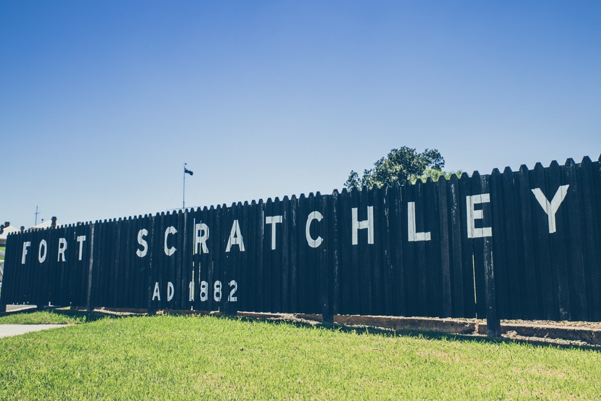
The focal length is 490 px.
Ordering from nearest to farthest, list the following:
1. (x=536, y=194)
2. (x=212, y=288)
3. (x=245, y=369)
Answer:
(x=245, y=369), (x=536, y=194), (x=212, y=288)

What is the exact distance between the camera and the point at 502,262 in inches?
279

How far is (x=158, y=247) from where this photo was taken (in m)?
11.3

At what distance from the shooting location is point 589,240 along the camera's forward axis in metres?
6.53

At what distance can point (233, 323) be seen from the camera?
27.8 ft

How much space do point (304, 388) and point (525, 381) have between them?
201 centimetres

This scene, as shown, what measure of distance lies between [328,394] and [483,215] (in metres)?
4.10

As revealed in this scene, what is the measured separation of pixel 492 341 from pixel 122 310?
9148 mm

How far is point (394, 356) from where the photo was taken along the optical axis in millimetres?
5569

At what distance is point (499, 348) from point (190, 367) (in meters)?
3.63

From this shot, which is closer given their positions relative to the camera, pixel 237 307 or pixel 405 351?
pixel 405 351

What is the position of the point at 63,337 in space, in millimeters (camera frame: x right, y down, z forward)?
(-3617, 2090, 7469)

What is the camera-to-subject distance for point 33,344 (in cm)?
692

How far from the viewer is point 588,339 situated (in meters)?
6.51

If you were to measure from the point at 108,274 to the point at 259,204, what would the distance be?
4.92 metres

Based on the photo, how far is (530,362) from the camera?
17.1 ft

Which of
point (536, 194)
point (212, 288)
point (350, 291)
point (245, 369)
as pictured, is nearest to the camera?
point (245, 369)

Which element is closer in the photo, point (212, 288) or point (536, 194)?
point (536, 194)

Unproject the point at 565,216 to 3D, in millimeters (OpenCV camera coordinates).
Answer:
(3564, 218, 6716)

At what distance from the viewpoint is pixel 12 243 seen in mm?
14516

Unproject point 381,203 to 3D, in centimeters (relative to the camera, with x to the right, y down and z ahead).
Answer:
(135, 4, 822)

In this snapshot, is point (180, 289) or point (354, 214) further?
point (180, 289)

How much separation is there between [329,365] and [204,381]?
1.32 metres
